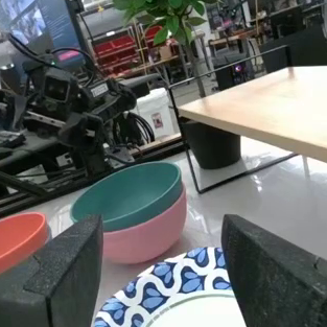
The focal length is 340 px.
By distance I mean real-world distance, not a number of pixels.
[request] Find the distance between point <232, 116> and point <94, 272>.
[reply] 31.1 cm
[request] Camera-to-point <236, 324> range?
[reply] 28.0 cm
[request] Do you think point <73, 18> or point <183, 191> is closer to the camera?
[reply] Point <183, 191>
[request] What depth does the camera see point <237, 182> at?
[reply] 55.0 cm
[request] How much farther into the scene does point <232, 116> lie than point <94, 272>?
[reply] 28.7 cm
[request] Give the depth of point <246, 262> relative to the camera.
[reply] 8.8 cm
